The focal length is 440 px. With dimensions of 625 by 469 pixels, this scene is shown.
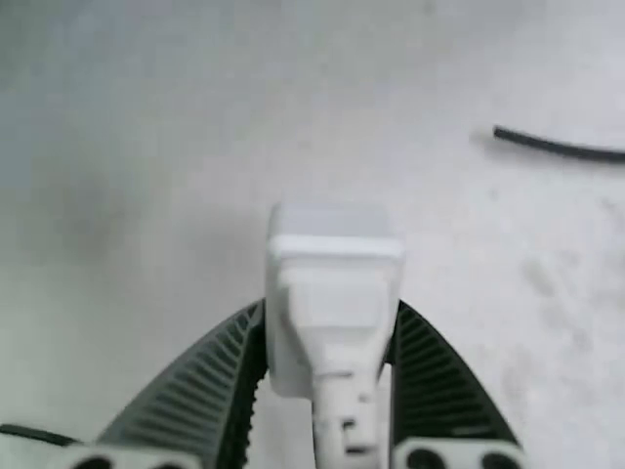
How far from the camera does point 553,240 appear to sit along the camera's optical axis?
0.527ft

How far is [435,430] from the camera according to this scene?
8.3cm

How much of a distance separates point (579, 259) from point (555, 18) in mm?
85

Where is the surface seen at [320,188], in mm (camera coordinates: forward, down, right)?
(177, -17, 6)

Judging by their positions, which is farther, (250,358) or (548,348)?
(548,348)

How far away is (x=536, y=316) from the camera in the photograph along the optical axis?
16.5cm

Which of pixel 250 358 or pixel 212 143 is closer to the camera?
pixel 250 358

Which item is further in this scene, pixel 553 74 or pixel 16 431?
pixel 16 431

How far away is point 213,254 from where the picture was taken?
0.190 meters

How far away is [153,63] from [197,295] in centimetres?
10.0

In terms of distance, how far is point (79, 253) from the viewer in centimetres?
20.3

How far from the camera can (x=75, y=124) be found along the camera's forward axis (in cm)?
19.7

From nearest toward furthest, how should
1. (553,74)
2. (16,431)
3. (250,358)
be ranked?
(250,358) < (553,74) < (16,431)

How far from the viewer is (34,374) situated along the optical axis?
21.8 centimetres

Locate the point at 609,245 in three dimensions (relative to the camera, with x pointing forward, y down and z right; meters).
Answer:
(0.157, 0.005, 0.108)

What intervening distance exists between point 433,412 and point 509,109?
11.7 cm

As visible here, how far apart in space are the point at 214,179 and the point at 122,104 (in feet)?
0.172

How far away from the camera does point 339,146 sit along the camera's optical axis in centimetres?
17.3

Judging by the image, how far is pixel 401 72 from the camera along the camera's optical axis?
166 mm

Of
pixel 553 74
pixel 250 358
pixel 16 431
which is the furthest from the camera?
pixel 16 431

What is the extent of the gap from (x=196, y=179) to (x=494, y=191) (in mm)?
118

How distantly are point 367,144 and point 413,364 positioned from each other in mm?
95

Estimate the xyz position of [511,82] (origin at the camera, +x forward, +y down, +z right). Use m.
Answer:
(0.158, -0.053, 0.073)
